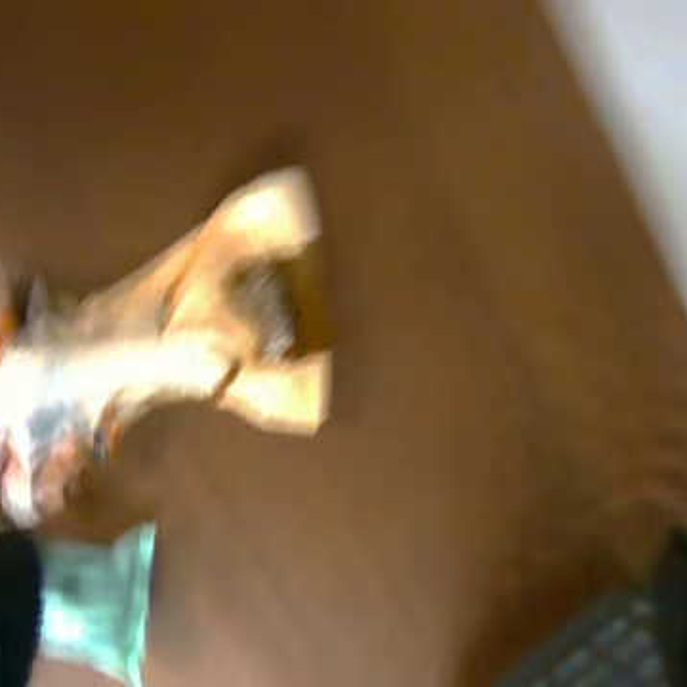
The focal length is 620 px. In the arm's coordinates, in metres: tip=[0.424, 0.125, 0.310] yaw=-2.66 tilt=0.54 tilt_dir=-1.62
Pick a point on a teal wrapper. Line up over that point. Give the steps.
Teal wrapper: at (98, 575)
Where the gripper would land: (226, 398)
Offset right in the picture ~ -0.072 m
Offset up in the picture ~ -0.101 m
Picture right, in the arm's axes = (cos(yaw), sin(yaw)) = (cos(-2.66), sin(-2.66)) = (-0.886, -0.463)
Picture up, in the arm's axes = (-sin(yaw), cos(yaw)) = (0.463, -0.886)
Move = offset right * picture right + offset up * picture up = -0.072 * (-0.886, -0.463) + (-0.101) * (0.463, -0.886) = (0.017, 0.123) m
New position = tip + move = (0.424, 0.125) + (0.017, 0.123) = (0.441, 0.248) m
Distance to move = sqrt(0.017**2 + 0.123**2) = 0.124 m
Lined up before moving (within 0.02 m)? 0.124 >= 0.02, so no
